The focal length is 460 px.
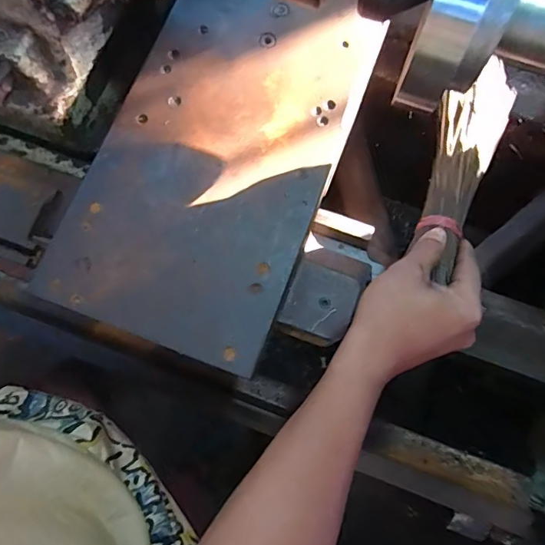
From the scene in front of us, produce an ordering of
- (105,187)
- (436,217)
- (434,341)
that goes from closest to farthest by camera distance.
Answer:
(434,341) → (436,217) → (105,187)

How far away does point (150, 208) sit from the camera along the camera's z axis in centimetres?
43.2

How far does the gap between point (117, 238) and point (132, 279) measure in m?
0.044

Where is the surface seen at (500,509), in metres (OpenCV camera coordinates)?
(0.284, 0.294, 0.583)

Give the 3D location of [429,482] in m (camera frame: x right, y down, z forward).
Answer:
(0.199, 0.266, 0.593)

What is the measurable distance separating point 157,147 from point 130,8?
18.1 cm

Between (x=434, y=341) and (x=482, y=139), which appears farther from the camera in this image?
(x=482, y=139)

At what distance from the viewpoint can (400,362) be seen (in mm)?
339

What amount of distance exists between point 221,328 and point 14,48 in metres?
0.324

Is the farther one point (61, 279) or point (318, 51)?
point (318, 51)

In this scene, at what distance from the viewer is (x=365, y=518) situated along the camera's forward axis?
3.861 feet

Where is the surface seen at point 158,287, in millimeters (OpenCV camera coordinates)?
(-102, 13, 412)

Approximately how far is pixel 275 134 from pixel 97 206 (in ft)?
0.605

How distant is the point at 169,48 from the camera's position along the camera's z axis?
0.472m

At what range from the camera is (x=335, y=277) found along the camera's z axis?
0.471 meters

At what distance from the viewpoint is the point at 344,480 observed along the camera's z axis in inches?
12.91

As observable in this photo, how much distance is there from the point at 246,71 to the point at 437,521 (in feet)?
3.659

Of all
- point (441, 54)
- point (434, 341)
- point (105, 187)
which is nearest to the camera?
point (441, 54)

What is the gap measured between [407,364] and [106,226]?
0.956ft

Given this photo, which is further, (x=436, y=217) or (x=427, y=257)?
(x=436, y=217)

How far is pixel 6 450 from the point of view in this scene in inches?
12.14

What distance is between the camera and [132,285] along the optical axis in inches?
16.16

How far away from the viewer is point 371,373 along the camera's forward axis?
1.108 ft
